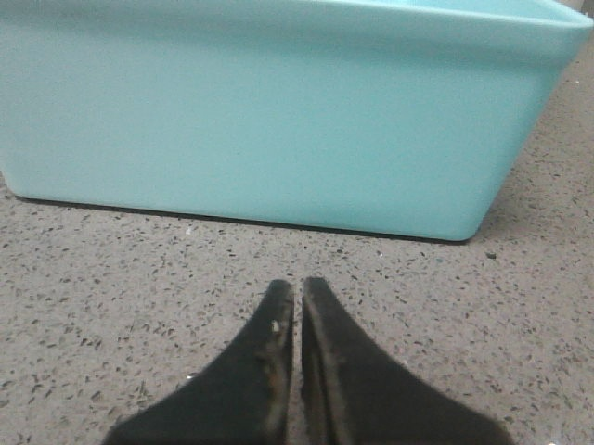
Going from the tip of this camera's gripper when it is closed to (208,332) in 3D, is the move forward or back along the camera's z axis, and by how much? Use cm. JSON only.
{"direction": "forward", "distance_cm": 5.4}

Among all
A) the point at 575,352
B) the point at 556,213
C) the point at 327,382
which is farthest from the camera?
the point at 556,213

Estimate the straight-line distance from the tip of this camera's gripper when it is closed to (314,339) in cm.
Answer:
3.3

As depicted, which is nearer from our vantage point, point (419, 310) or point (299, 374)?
point (299, 374)

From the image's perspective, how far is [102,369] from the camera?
0.154 meters

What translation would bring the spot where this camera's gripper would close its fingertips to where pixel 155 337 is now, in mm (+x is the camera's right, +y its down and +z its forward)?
(-51, 15, 50)

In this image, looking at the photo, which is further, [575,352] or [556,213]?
[556,213]

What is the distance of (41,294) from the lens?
178mm

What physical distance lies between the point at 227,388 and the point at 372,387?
2.0cm

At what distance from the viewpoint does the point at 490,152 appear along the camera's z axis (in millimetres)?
187

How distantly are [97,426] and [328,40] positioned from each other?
0.474 ft

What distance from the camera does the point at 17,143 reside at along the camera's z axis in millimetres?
196

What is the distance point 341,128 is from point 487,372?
0.348ft

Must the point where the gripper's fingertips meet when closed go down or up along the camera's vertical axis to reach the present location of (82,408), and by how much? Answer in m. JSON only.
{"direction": "down", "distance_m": 0.030}

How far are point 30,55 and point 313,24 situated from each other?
0.345ft

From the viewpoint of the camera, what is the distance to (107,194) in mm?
212

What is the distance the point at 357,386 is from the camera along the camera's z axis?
65 mm

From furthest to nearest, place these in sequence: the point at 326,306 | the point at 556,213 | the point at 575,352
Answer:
the point at 556,213
the point at 575,352
the point at 326,306

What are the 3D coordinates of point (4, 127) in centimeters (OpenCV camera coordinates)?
(-12.1, -3.2, 19.1)

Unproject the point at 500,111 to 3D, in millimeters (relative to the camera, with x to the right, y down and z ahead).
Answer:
(77, -35, 175)

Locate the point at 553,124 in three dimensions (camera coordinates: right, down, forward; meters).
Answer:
(0.200, -0.062, 0.362)

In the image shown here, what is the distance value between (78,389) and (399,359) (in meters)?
0.109

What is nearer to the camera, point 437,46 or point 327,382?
point 327,382

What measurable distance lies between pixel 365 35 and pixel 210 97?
0.204 feet

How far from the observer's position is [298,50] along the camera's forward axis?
164 millimetres

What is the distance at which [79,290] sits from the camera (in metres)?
0.181

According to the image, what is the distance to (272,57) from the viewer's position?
0.166 meters
